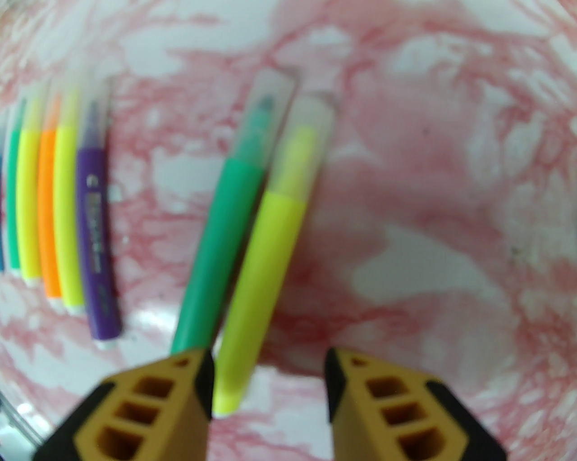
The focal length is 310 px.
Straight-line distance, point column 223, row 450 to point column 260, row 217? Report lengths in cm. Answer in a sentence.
Going straight from point column 223, row 450 to point column 260, row 217 covers 12.7 cm.
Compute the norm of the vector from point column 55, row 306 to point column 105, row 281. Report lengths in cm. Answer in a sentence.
The distance from point column 55, row 306 to point column 105, row 281 is 6.4 cm.
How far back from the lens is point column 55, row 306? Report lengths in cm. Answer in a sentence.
In this image, the depth of point column 55, row 306 is roughly 14.1 cm.
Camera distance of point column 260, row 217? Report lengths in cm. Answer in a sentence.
Point column 260, row 217 lies at roughly 10.3 cm from the camera.
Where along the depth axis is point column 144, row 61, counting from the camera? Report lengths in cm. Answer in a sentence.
From where the picture was taken, point column 144, row 61 is about 12.6 cm away.
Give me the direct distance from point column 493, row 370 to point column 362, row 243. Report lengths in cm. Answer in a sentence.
The segment joining point column 493, row 370 and point column 362, row 243 has a length of 9.4 cm.
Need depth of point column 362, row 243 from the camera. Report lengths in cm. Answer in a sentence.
Seen from the camera, point column 362, row 243 lies at a depth of 10.6 cm.
